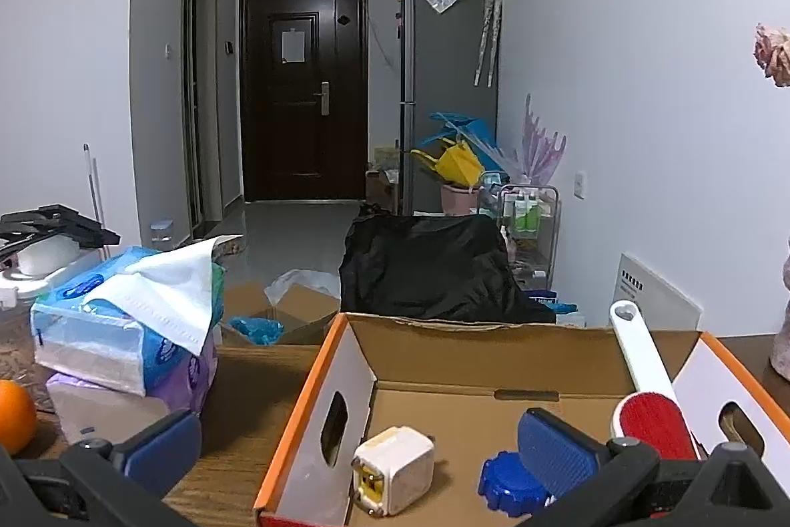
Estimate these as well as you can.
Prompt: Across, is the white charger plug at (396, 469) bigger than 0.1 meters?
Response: no

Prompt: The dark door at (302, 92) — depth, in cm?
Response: 427.9 centimeters

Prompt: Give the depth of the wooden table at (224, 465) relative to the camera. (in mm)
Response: 333 millimeters

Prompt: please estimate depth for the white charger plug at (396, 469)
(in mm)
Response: 278 millimeters

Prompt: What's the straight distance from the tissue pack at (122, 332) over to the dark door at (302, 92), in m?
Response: 4.402 meters

